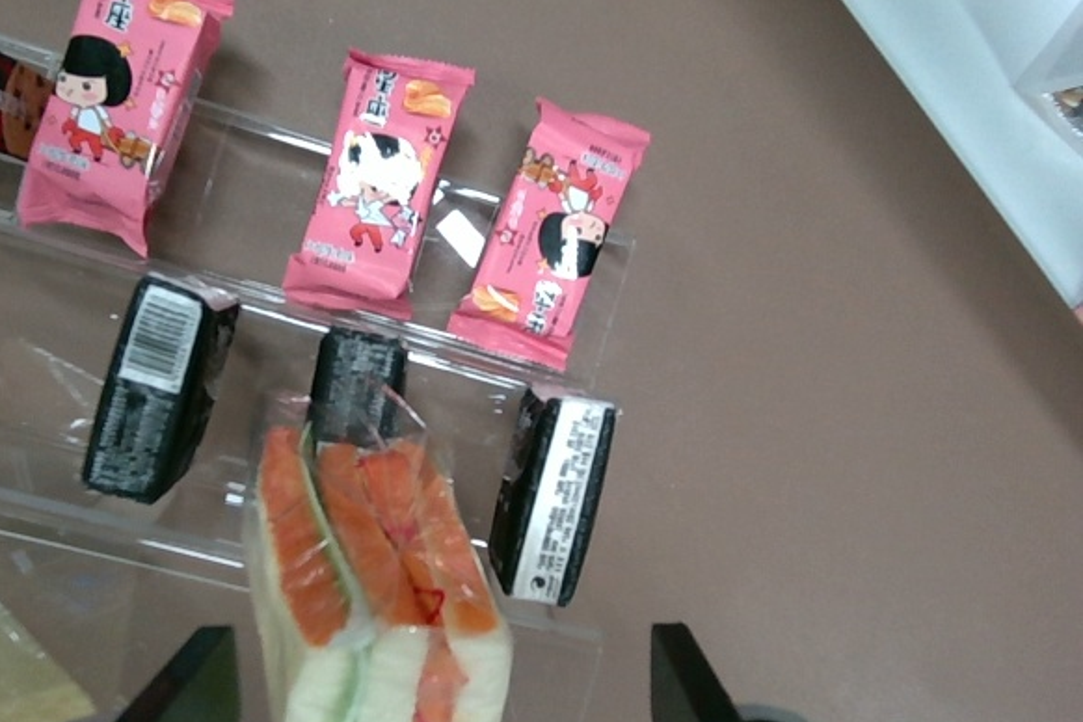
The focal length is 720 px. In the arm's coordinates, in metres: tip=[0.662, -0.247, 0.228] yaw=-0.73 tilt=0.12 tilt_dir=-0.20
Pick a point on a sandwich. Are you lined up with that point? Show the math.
Sandwich: pixel (380, 637)
Going straight down, the gripper lands at: (450, 632)
Error right in the image ≈ -0.014 m
Error up in the image ≈ 0.006 m
Image right, in the arm's axes = (cos(yaw), sin(yaw)) = (cos(-0.73), sin(-0.73)) = (0.745, -0.667)
Image up, in the arm's axes = (-sin(yaw), cos(yaw)) = (0.667, 0.745)
Move = error right × image right + error up × image up = -0.014 × (0.745, -0.667) + 0.006 × (0.667, 0.745) = (-0.006, 0.014) m
Goal = tip + move = (0.662, -0.247) + (-0.006, 0.014) = (0.656, -0.233) m
Length of the move = √((-0.006)² + 0.014²) = 0.015 m
Lined up (within 0.02 m)? 0.015 < 0.02, so yes
